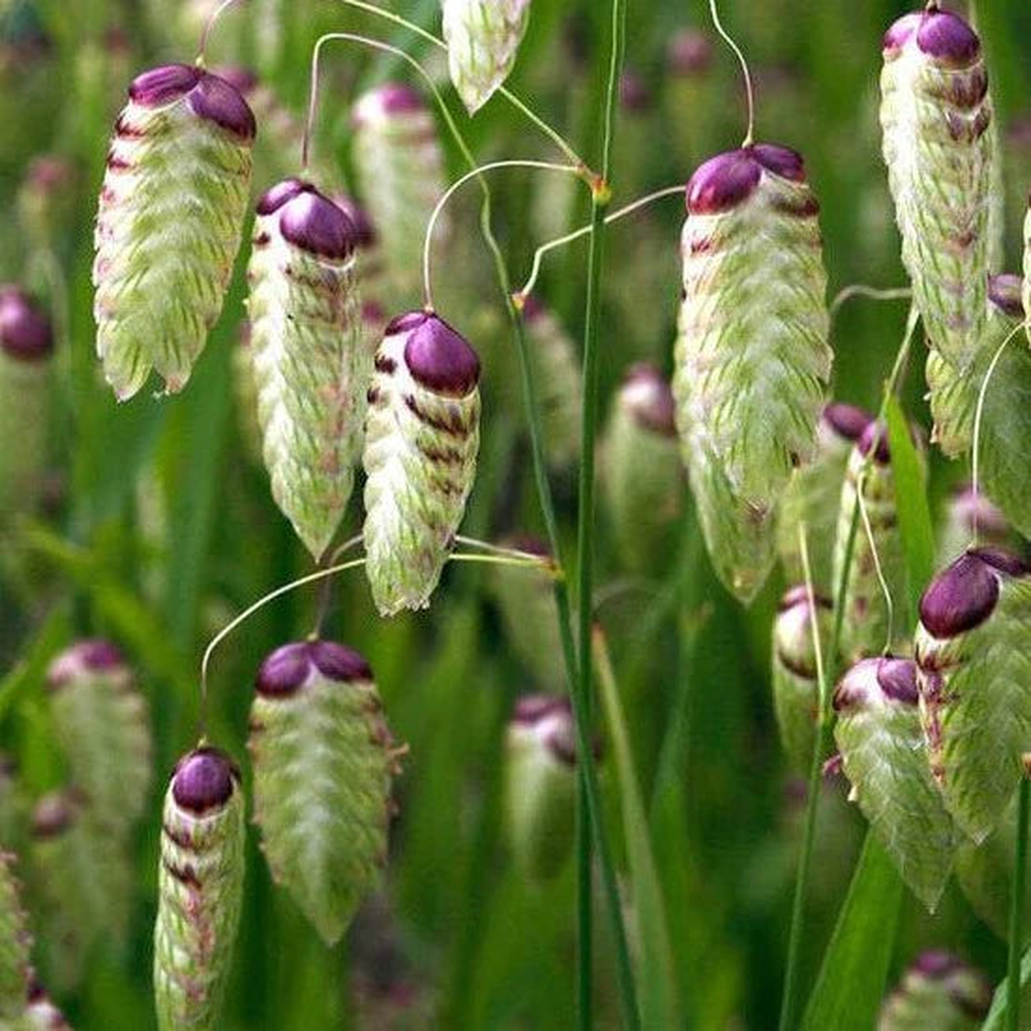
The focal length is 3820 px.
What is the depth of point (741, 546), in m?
0.210
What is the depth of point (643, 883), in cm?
22.4
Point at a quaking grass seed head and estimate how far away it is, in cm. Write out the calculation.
Pixel: (321, 776)
Edges: (310, 642), (332, 941)
Size in pixels = sqrt((332 - 310)^2 + (941 - 642)^2) = 300 px
Physical size ≈ 1.6 cm
Distance = focal length * physical size / size in pixels = 3820 * 1.6 / 300 = 20.4 cm
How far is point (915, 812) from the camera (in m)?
0.196
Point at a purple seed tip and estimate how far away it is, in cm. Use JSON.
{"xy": [441, 358], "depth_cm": 18.9}
